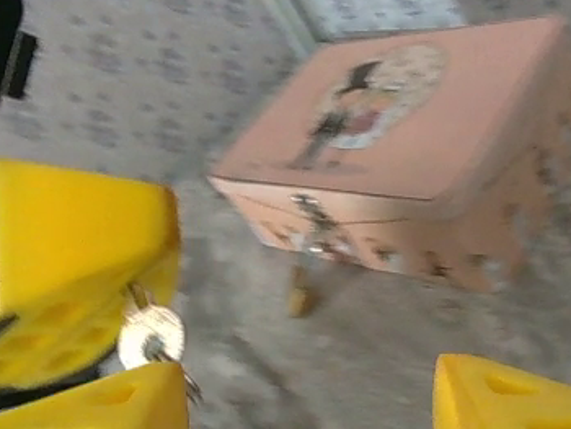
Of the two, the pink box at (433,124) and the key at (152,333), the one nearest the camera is the key.
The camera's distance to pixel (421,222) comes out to 0.369 m.
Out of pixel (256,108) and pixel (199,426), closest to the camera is pixel (199,426).
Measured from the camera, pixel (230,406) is 0.452 m away.
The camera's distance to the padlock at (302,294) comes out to 0.473 m.
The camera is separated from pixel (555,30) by 0.394 m.
